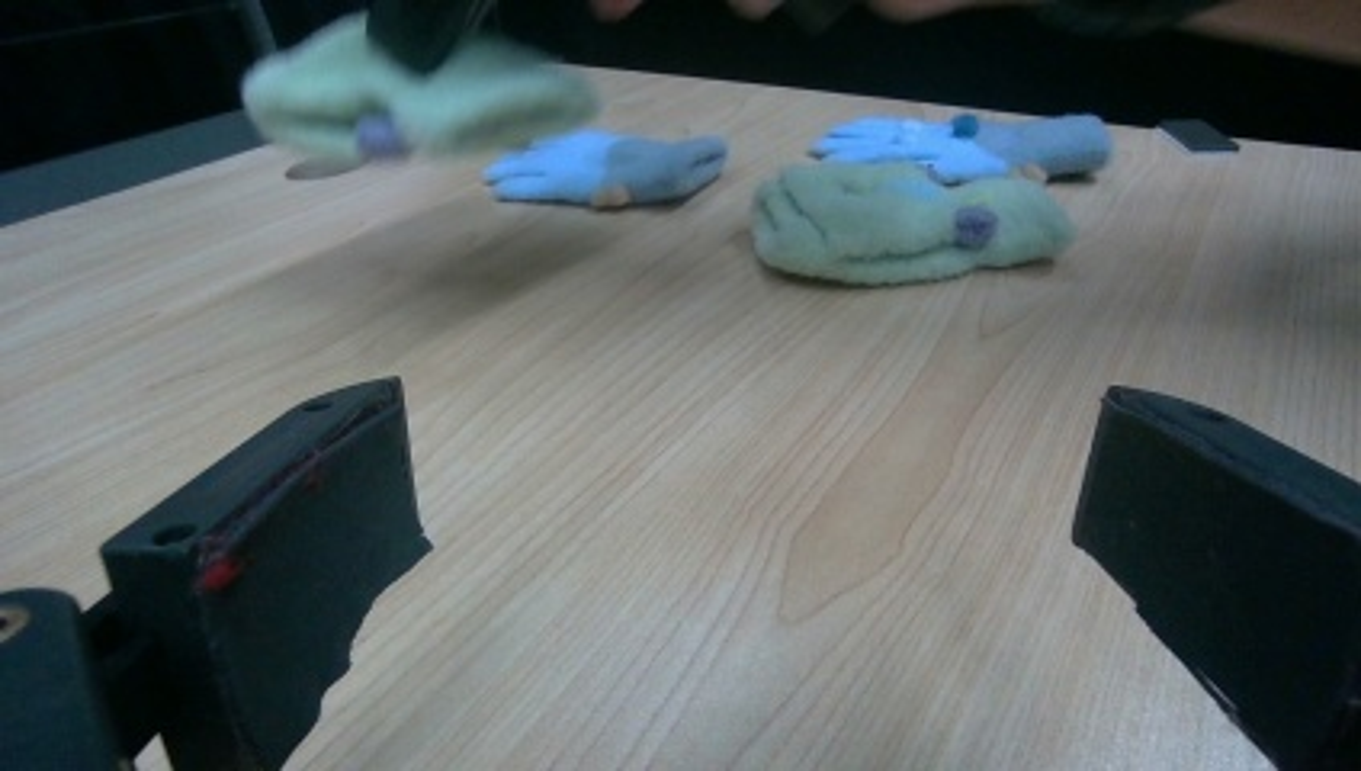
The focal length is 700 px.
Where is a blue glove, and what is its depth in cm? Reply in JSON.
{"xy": [598, 168], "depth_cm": 35.1}
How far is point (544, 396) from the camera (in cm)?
21.7
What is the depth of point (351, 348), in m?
0.249
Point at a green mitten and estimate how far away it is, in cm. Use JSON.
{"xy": [341, 104], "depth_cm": 22.3}
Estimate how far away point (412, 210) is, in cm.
35.3
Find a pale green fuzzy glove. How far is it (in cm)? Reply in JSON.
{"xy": [858, 223], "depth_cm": 24.9}
